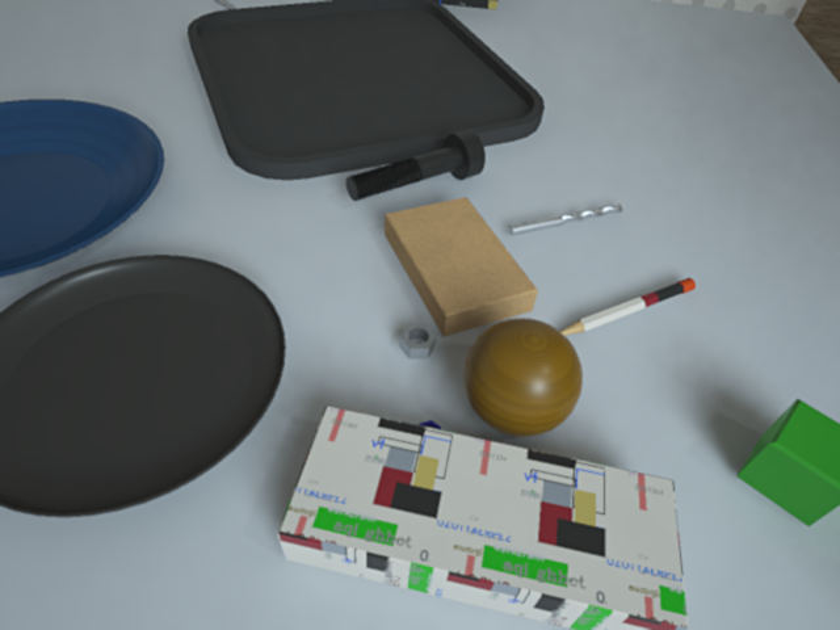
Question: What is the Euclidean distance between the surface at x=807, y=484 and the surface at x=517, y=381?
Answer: 12.1 centimeters.

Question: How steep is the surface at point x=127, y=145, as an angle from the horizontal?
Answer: 28 degrees.

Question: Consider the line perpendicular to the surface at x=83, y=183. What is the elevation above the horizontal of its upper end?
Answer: 90 degrees.

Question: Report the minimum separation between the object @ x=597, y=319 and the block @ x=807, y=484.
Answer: 8.3 centimeters.

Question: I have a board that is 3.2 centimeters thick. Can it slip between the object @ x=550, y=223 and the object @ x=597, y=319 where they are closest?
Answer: Yep.

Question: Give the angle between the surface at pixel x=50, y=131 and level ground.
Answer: 25 degrees.

